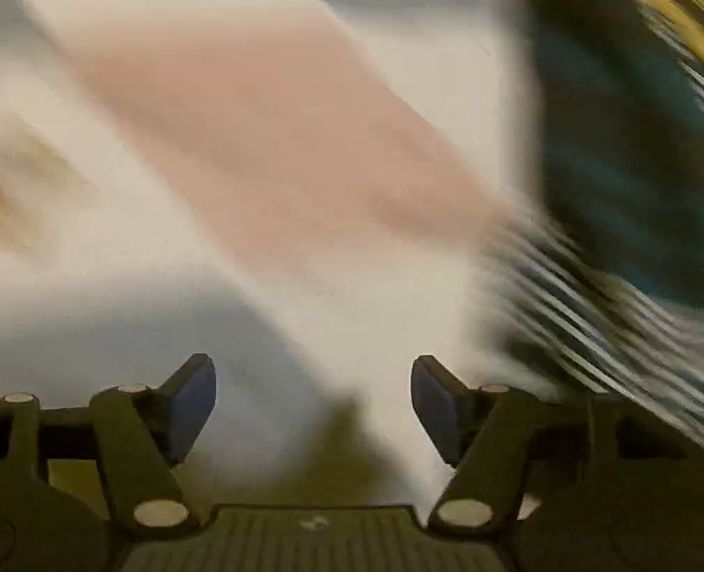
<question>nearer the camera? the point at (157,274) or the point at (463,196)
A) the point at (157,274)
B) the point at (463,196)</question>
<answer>A)</answer>
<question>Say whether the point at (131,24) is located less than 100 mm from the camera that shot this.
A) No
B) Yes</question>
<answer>A)</answer>
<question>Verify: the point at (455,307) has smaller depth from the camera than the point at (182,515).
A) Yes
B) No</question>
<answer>B)</answer>
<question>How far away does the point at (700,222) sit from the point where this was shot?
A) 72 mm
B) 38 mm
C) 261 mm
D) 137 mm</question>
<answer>C)</answer>
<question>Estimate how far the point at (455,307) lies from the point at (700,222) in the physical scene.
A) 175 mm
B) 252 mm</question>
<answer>A)</answer>
